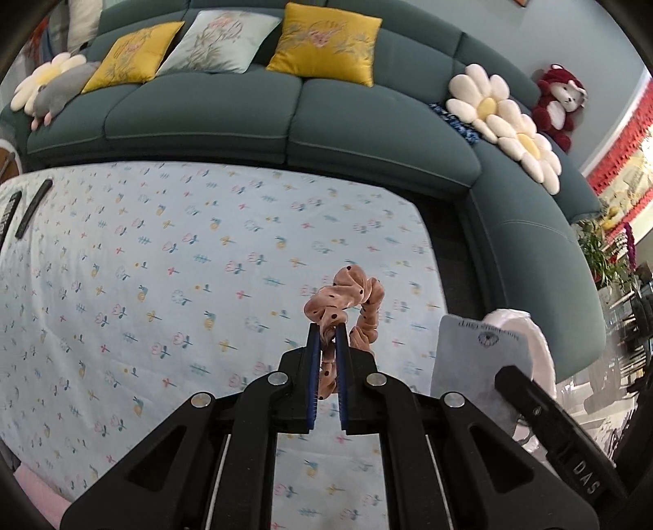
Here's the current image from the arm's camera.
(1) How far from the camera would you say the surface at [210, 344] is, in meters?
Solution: 0.243 meters.
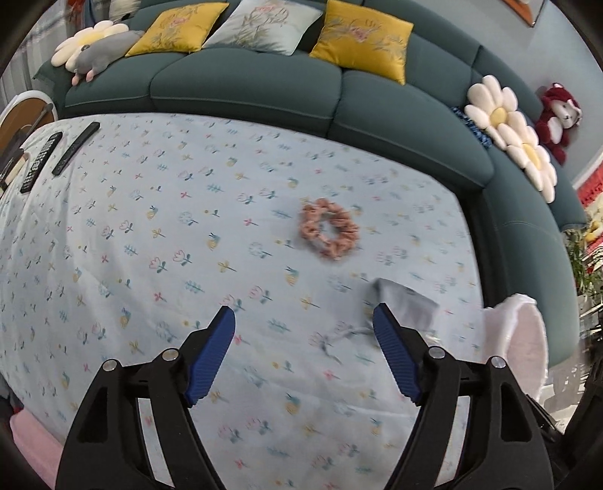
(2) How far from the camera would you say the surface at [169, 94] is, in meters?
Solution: 0.603 meters.
